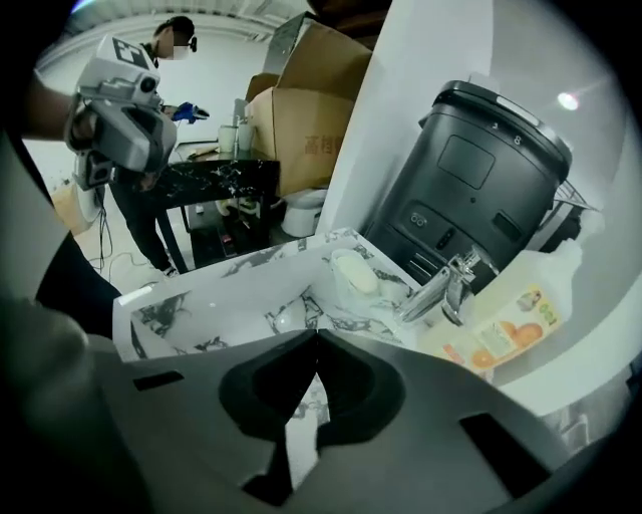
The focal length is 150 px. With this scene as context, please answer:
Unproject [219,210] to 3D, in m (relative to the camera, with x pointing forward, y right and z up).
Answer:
(0.944, -0.721, 0.322)

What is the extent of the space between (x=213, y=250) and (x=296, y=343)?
885mm

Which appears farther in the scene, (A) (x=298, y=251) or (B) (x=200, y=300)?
(A) (x=298, y=251)

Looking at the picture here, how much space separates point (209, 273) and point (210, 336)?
0.167 metres

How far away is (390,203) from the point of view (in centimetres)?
57.4

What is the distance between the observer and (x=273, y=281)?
259 millimetres

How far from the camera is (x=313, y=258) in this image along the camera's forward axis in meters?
0.288

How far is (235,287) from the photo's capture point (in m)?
0.201

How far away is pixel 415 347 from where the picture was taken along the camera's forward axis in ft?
0.677

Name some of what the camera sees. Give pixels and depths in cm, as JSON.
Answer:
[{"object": "soap dish", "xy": [353, 271], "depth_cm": 30.2}]

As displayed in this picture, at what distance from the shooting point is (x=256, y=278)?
0.725ft

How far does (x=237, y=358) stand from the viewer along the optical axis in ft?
0.177

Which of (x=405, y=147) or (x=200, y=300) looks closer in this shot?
(x=200, y=300)

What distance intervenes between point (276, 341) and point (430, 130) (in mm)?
683

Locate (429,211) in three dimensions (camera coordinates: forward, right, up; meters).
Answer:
(0.441, 0.372, 0.150)

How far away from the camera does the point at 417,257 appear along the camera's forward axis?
0.514 m

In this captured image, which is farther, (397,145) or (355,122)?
(397,145)

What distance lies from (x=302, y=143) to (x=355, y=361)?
2.434 feet
